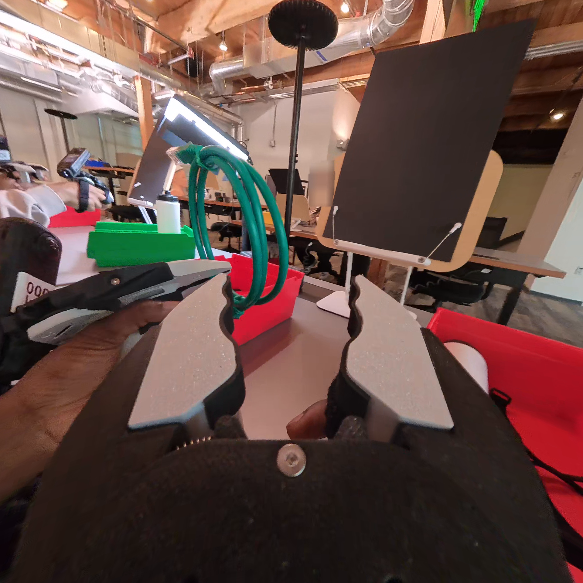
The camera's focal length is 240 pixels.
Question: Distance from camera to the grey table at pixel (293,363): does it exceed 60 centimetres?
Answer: No.

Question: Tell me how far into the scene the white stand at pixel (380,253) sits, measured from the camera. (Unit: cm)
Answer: The estimated depth of the white stand at pixel (380,253) from the camera is 53.3 centimetres.

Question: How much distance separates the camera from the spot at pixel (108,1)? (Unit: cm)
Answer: The image puts the spot at pixel (108,1) at a depth of 296.3 centimetres.

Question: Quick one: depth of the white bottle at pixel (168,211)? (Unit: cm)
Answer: From the viewpoint of this photo, the white bottle at pixel (168,211) is 81.0 centimetres away.

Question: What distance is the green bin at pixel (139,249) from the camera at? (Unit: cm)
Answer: From the viewpoint of this photo, the green bin at pixel (139,249) is 72.5 centimetres away.

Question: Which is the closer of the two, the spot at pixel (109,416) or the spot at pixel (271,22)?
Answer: The nearer to the camera, of the spot at pixel (109,416) and the spot at pixel (271,22), is the spot at pixel (109,416).

